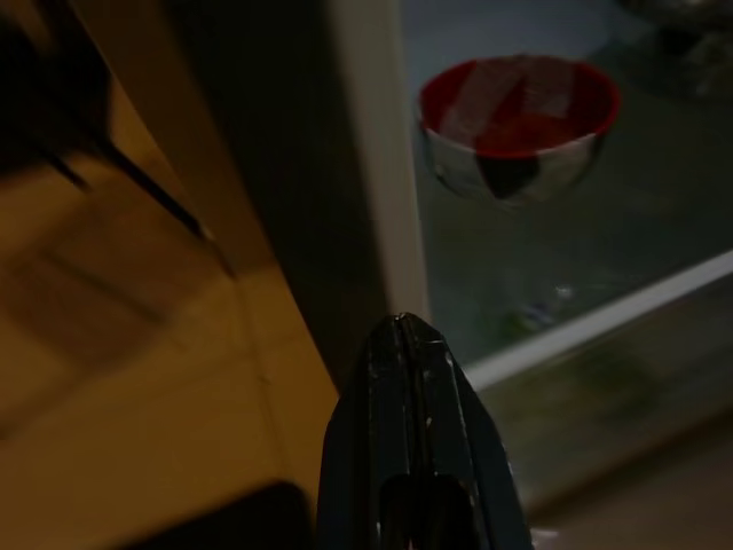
the spot at (x=190, y=300) z distance from camera:
88.4 centimetres
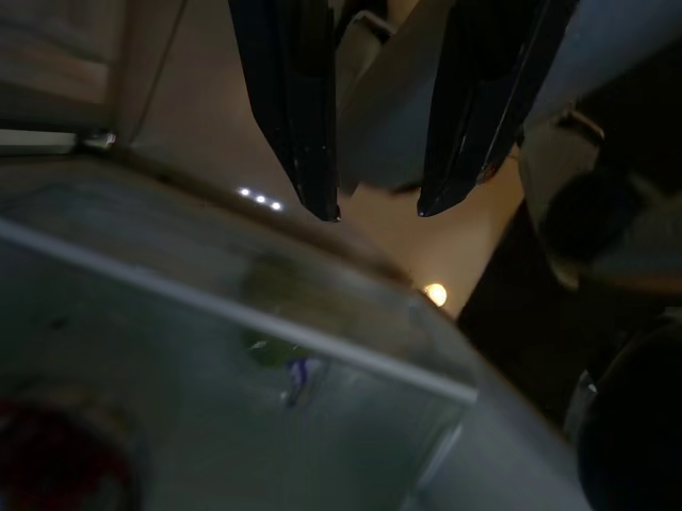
the spot at (x=475, y=108) z distance from camera:
7.4 centimetres
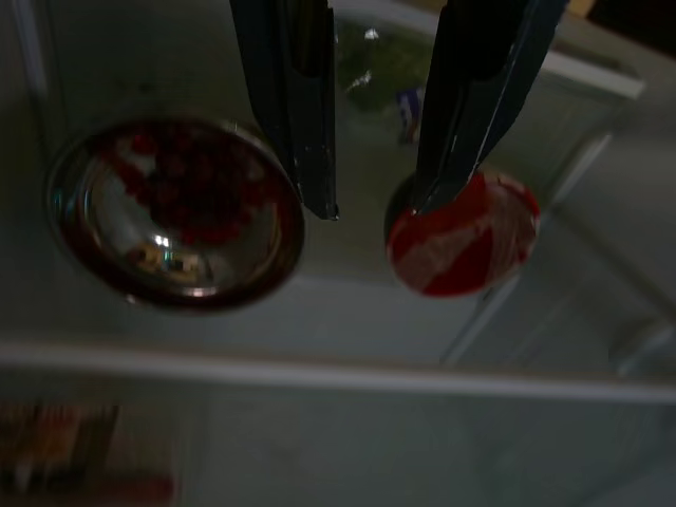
the spot at (x=139, y=174) z distance from camera:
35.2 centimetres
